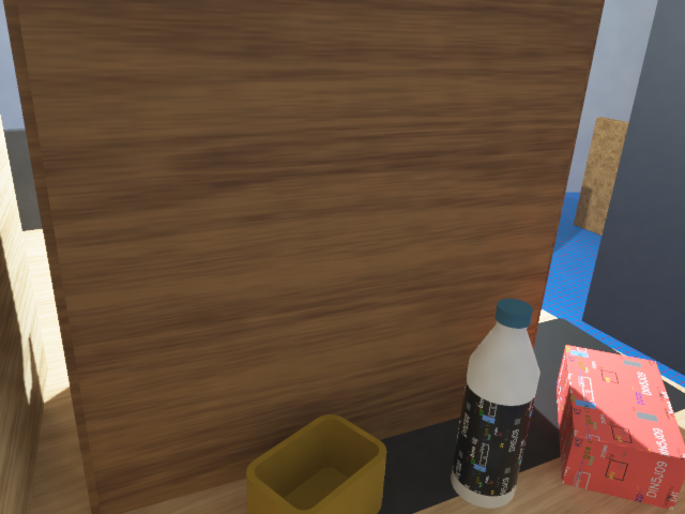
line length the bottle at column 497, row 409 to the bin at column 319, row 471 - 19 cm
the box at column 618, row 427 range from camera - 57 cm
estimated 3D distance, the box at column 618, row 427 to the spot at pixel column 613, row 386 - 7 cm
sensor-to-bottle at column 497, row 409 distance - 51 cm
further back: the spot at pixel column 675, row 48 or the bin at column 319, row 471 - the spot at pixel column 675, row 48
